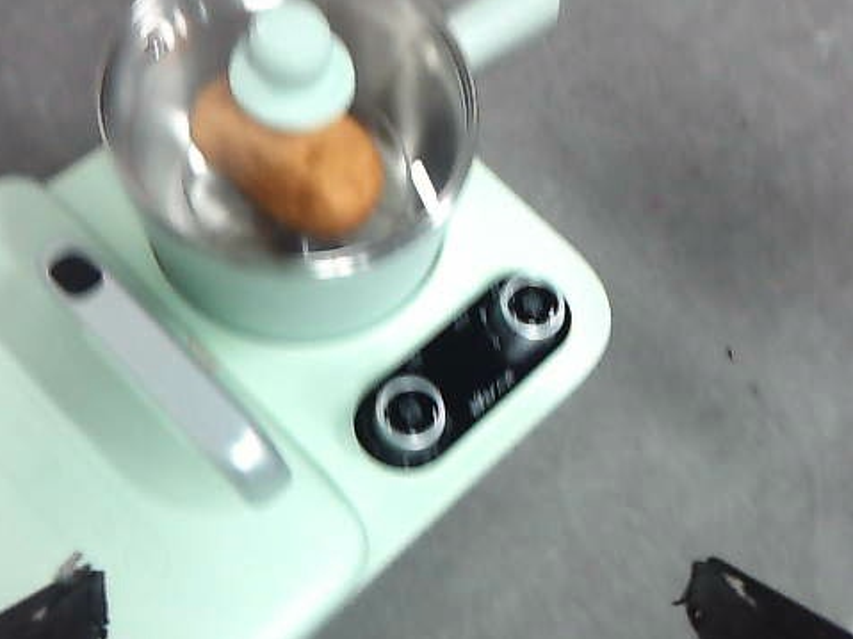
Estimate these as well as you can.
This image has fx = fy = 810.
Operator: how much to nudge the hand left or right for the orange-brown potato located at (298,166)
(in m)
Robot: 0.043 meters left.
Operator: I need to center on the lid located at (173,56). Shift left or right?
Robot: Left.
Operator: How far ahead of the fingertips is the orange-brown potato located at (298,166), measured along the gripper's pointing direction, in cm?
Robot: About 24.4 centimeters.
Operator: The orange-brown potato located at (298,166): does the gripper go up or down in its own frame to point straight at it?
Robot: Up.
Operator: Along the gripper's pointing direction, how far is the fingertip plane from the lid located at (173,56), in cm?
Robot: About 26.8 centimeters.
